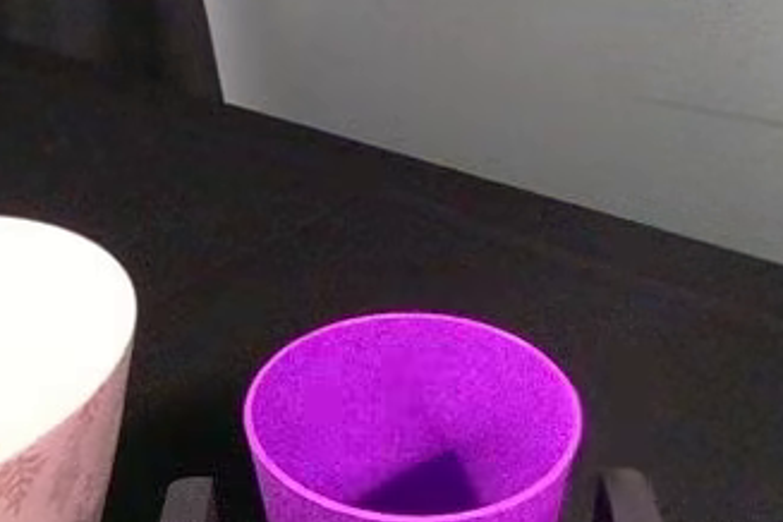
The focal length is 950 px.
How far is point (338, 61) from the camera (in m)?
0.921
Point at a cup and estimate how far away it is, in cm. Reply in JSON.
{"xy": [415, 441], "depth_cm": 21.7}
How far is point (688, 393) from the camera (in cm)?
31.6
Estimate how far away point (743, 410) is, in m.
0.307
